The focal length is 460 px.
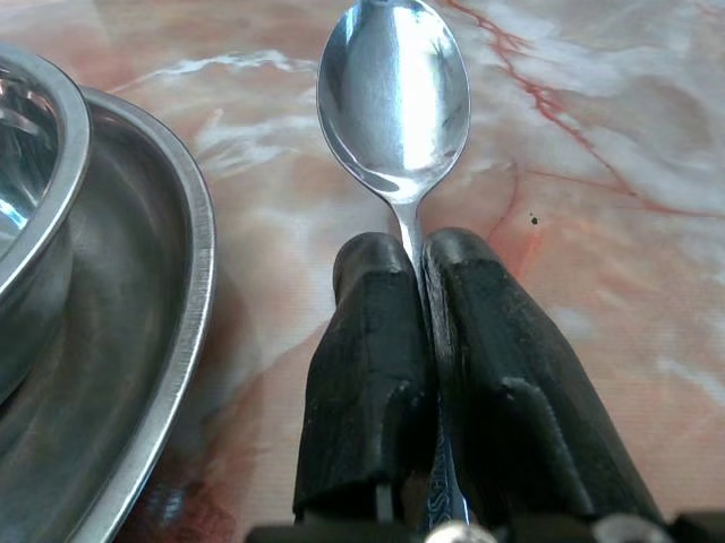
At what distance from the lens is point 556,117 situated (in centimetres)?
20.9

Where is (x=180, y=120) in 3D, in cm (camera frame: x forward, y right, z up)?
(20.2, -8.3, 6.6)

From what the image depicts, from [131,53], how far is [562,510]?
0.923ft

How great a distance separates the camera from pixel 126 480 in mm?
73

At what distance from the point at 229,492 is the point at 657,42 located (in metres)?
0.31

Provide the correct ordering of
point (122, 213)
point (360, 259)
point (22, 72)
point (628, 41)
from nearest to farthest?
point (360, 259) < point (22, 72) < point (122, 213) < point (628, 41)

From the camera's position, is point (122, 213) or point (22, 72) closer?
point (22, 72)

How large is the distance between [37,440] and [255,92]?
16.9 cm

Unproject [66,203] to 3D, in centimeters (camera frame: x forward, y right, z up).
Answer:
(8.6, -5.7, 1.2)

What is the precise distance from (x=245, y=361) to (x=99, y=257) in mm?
56

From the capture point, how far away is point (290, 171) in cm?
17.9

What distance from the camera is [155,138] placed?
131 mm

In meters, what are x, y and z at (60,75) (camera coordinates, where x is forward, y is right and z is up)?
(0.109, -0.074, 0.047)

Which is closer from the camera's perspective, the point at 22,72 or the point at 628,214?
the point at 22,72

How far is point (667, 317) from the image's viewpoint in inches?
5.46

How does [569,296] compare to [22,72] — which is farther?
[569,296]

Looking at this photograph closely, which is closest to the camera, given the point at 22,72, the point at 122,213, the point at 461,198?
the point at 22,72

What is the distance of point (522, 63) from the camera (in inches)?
9.51

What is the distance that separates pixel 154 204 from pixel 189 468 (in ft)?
0.24

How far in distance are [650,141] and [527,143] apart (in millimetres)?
55

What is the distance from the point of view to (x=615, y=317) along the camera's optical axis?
0.14 m

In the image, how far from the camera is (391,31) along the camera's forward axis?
0.12 metres

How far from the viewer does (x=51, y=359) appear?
0.12 metres
